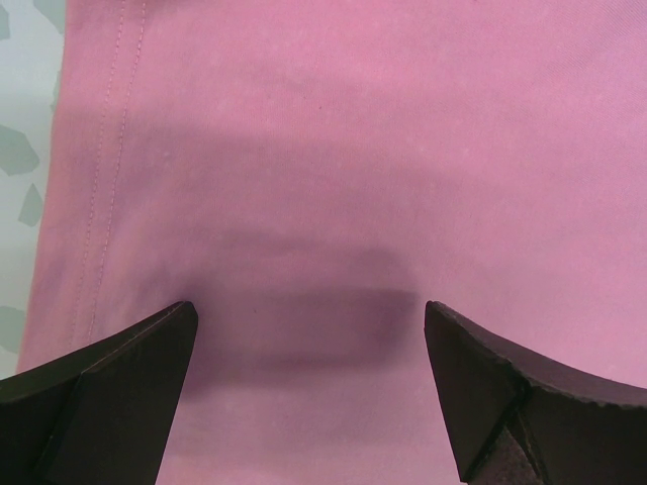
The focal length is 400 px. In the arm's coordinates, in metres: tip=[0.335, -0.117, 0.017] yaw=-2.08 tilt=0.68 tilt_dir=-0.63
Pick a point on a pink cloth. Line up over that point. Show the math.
Pink cloth: pixel (315, 167)
Spot straight below the gripper: (306, 303)
Error right in the image ≈ 0.003 m
Error up in the image ≈ 0.053 m
Image right, in the arm's axes = (cos(yaw), sin(yaw)) = (cos(-2.08), sin(-2.08)) = (-0.487, -0.873)
Image up, in the arm's axes = (-sin(yaw), cos(yaw)) = (0.873, -0.487)
Move = error right * image right + error up * image up = 0.003 * (-0.487, -0.873) + 0.053 * (0.873, -0.487) = (0.045, -0.028) m
Target = tip + move = (0.335, -0.117) + (0.045, -0.028) = (0.380, -0.145) m
Distance to move = sqrt(0.045^2 + (-0.028)^2) = 0.053 m
Already lined up (within 0.02 m)? 0.053 >= 0.02, so no
